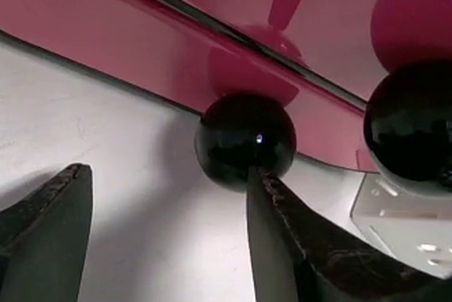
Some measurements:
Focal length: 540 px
Relative to my gripper, is the knob at x=440, y=126 on the left or the right? Format: JSON

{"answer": "right"}

How far from the camera would you say the knob at x=440, y=126 is, in centimetres? A rough figure will do. Format: JSON

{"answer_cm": 11}

